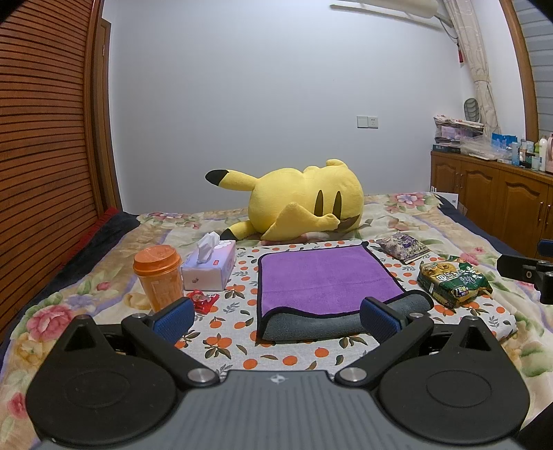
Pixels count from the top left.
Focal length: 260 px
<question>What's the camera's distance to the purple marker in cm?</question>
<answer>No purple marker in view.</answer>
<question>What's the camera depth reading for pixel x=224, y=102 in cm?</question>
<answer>164.9 cm.</answer>
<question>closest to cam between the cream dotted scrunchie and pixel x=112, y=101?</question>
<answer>Can't see any cream dotted scrunchie.</answer>
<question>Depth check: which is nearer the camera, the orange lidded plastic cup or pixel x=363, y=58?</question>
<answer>The orange lidded plastic cup.</answer>
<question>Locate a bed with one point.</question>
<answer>x=397, y=211</answer>
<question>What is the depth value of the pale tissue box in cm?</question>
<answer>51.7 cm.</answer>
